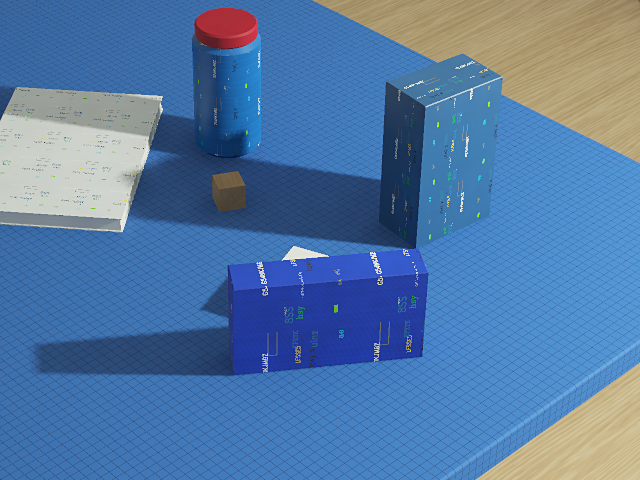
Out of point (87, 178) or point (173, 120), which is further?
point (173, 120)

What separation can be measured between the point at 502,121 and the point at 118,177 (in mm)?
431

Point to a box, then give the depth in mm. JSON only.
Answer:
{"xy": [439, 149], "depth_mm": 1490}

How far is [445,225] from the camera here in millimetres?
1552

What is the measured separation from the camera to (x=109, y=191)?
5.196ft

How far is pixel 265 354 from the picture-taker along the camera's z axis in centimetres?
137.4

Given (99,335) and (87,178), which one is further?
(87,178)

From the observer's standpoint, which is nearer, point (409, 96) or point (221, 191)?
point (409, 96)

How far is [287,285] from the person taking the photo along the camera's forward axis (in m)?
1.33

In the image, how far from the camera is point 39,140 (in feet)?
5.44

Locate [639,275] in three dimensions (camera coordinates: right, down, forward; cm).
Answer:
(30.5, 3.4, 151.4)

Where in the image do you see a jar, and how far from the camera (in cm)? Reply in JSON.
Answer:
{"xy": [227, 82], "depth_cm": 160.8}

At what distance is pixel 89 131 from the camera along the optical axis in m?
1.68

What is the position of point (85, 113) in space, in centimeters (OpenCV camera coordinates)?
(-25.2, -13.6, 170.5)

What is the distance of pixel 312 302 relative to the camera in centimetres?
135.0

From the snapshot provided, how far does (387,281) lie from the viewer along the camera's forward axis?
1.35 m

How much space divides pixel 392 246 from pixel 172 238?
0.704ft

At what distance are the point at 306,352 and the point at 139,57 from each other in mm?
589

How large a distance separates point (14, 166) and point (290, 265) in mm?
399
